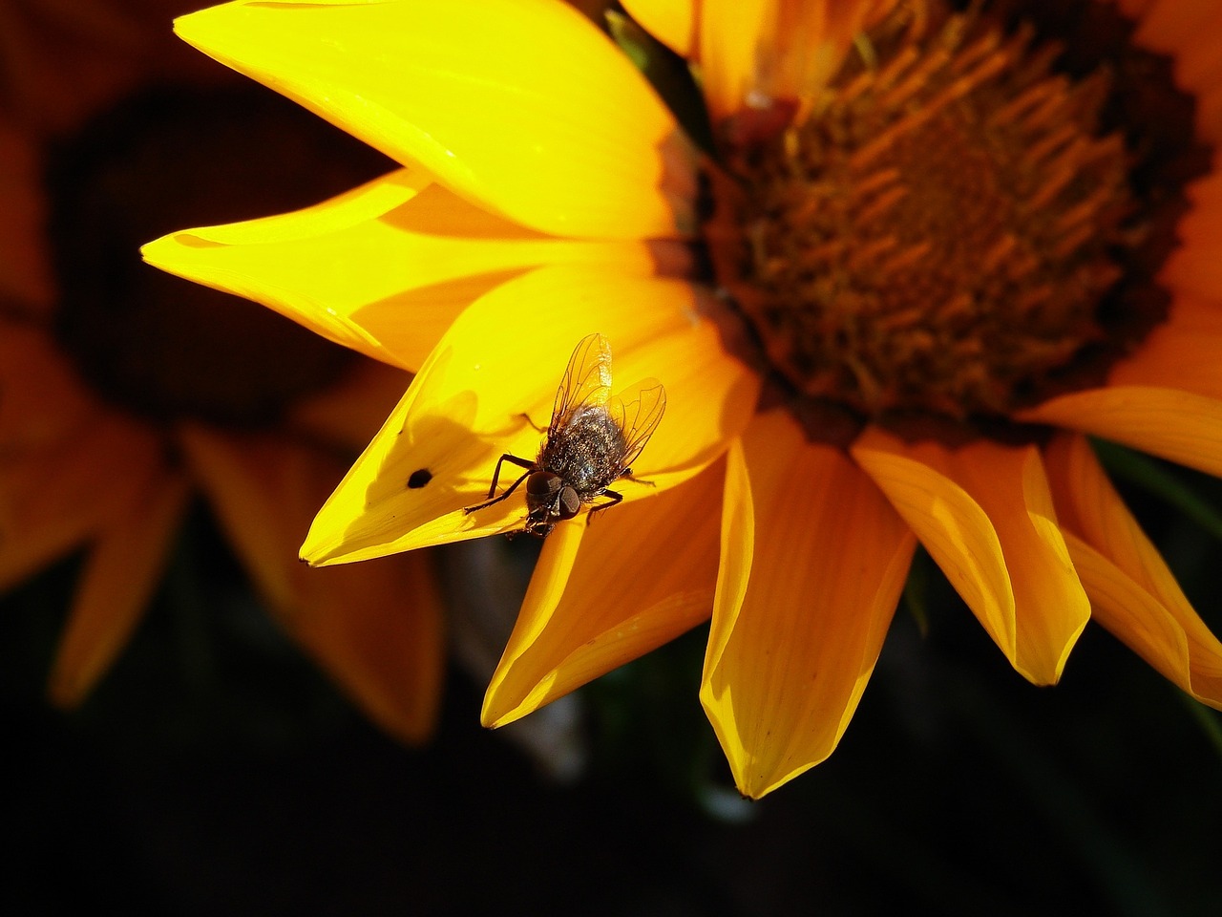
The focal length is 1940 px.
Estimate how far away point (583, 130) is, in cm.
10.8
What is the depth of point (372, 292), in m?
0.10
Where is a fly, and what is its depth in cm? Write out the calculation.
Pixel: (583, 441)
Endpoints: (524, 529), (642, 380)
Size in the image = √((642 − 524)² + (529 − 380)²) = 190 px
Actual size ≈ 1.1 cm
Depth = focal length × actual size ÷ size in the image = 1940 × 1.1 ÷ 190 = 11.2 cm
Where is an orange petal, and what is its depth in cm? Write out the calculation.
Pixel: (376, 261)
Endpoints: (149, 261), (648, 257)
Size in the image = √((648 − 149)² + (261 − 257)²) = 499 px
Actual size ≈ 2.6 cm
Depth = focal length × actual size ÷ size in the image = 1940 × 2.6 ÷ 499 = 10.1 cm
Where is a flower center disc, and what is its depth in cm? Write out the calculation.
Pixel: (170, 193)
Endpoints: (168, 420), (206, 91)
Size in the image = √((206 − 168)² + (420 − 91)²) = 331 px
Actual size ≈ 2.4 cm
Depth = focal length × actual size ÷ size in the image = 1940 × 2.4 ÷ 331 = 14.1 cm
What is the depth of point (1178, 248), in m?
0.12
